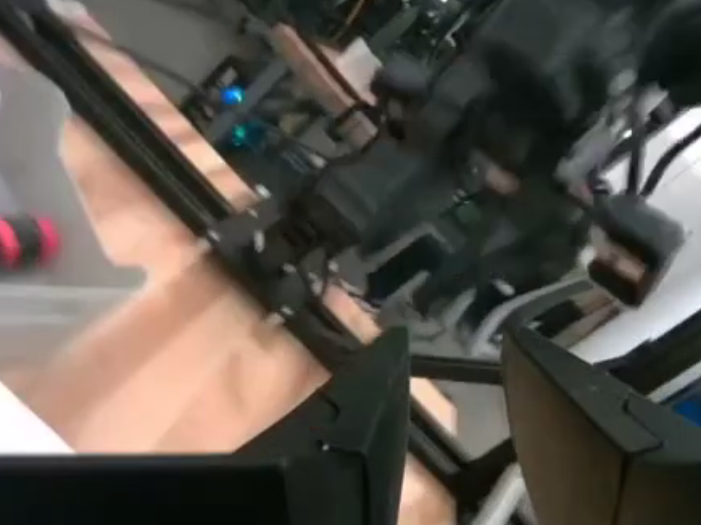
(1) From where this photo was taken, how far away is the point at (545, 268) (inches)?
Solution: Depth: 9.9 in.
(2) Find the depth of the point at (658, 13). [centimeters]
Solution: The point at (658, 13) sits about 22.5 cm away.
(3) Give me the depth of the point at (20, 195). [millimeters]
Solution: Approximately 417 mm.
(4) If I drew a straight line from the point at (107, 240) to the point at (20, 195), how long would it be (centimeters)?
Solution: Around 7.3 cm, point to point.
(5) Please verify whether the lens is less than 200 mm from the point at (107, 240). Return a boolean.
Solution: False
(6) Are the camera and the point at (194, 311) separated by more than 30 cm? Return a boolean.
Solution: True
